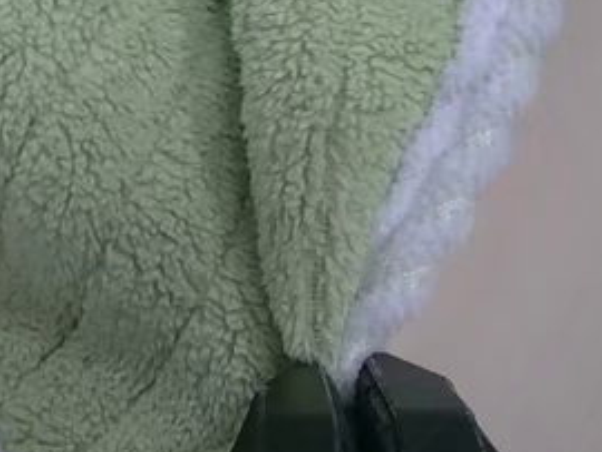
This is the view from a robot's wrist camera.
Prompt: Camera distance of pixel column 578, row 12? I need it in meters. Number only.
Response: 0.097

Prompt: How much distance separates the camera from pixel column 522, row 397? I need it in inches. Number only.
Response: 3.6

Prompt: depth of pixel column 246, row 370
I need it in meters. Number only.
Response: 0.091

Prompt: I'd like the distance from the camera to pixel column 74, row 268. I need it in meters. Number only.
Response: 0.095

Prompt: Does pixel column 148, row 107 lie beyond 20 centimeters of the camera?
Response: No.

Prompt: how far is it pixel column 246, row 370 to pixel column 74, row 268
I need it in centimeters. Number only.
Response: 2.2

